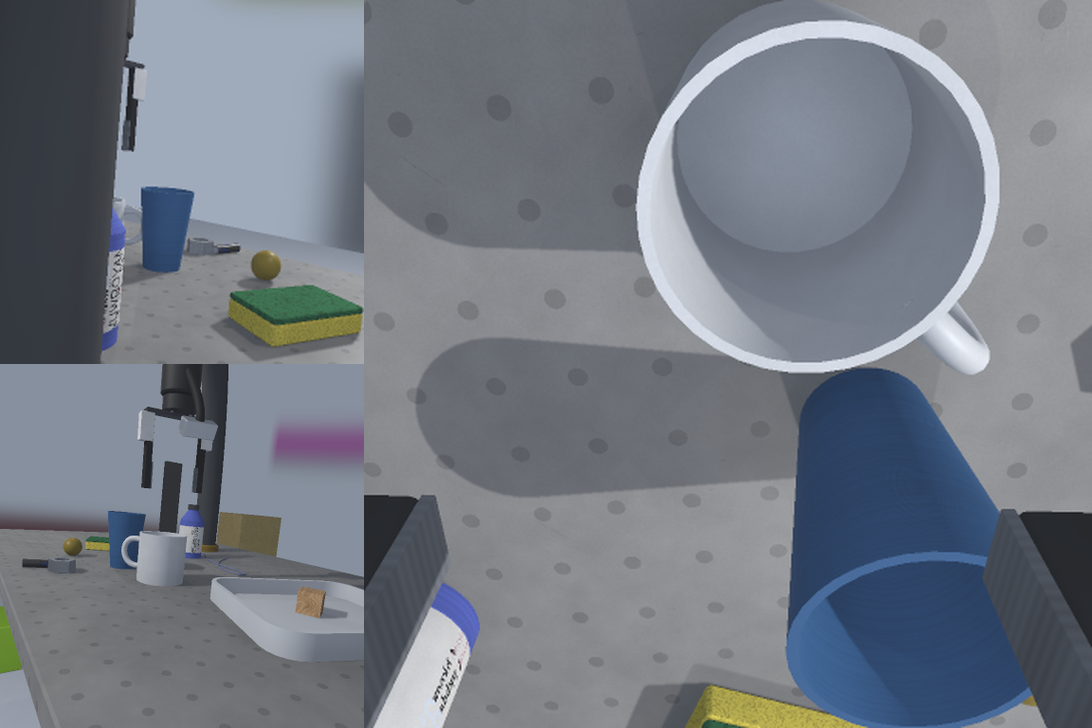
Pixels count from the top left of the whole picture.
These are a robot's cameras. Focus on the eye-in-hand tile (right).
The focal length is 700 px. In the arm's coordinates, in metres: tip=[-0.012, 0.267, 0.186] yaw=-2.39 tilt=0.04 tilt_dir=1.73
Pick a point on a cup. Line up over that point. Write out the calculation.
Cup: at (872, 518)
Going straight down, the gripper lands at: (730, 217)
Offset right in the image ≈ 0.041 m
Offset up in the image ≈ -0.053 m
Image right, in the arm's axes = (cos(yaw), sin(yaw)) = (cos(-2.39), sin(-2.39)) = (-0.731, -0.683)
Image up, in the arm's axes = (-sin(yaw), cos(yaw)) = (0.683, -0.731)
Move = offset right * image right + offset up * image up = 0.041 * (-0.731, -0.683) + (-0.053) * (0.683, -0.731) = (-0.066, 0.011) m
Goal = tip + move = (-0.012, 0.267) + (-0.066, 0.011) = (-0.078, 0.278) m
Distance to move = sqrt((-0.066)^2 + 0.011^2) = 0.067 m
Already lined up (within 0.02 m)? 0.067 >= 0.02, so no
